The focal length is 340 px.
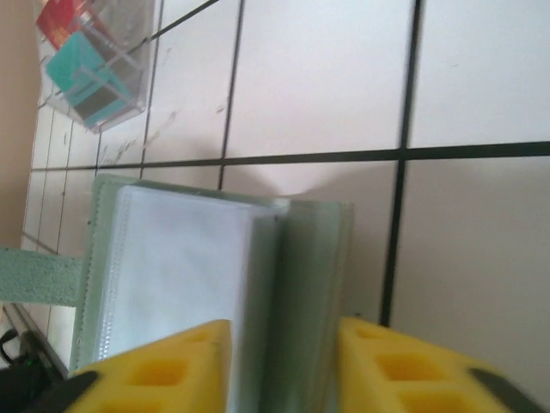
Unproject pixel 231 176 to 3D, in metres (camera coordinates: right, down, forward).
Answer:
(-0.022, -0.017, 0.177)

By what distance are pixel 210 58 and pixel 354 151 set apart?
0.12 metres

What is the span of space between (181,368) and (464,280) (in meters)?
0.08

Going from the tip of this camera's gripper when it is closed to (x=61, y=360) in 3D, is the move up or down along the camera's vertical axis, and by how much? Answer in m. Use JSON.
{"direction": "down", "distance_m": 0.122}

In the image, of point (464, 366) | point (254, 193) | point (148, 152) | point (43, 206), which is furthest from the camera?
point (43, 206)

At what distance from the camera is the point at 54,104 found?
0.29 meters

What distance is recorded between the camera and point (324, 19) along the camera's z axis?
14.3 centimetres

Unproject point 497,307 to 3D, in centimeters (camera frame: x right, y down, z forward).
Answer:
(6.0, 2.6, 9.1)

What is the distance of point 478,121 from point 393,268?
0.169 feet

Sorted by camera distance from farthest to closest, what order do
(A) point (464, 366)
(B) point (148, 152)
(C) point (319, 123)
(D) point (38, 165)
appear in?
(D) point (38, 165), (B) point (148, 152), (C) point (319, 123), (A) point (464, 366)

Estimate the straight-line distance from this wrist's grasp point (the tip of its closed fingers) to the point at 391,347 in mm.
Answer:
32

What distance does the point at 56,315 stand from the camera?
37.1 centimetres

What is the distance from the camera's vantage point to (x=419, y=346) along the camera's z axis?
0.234 ft

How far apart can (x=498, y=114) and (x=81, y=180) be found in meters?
0.37

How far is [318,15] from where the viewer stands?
145 mm

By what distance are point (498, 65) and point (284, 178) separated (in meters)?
0.09

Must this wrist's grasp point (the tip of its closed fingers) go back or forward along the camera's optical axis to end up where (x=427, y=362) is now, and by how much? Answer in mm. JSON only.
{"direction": "back", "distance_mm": 27}

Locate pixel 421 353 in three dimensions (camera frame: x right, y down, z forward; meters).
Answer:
(0.030, 0.029, 0.069)

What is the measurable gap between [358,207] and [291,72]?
0.235ft

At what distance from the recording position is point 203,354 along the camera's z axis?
2.76 inches

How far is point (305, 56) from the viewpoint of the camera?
0.15 meters

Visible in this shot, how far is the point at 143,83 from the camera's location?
25.8cm

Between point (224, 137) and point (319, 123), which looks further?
point (224, 137)

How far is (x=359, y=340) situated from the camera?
75mm

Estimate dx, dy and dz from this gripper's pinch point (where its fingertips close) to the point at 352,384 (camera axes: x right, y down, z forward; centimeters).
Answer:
(1.3, -0.1, -2.9)

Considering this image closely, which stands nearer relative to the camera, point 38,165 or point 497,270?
point 497,270

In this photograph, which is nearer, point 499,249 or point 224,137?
point 499,249
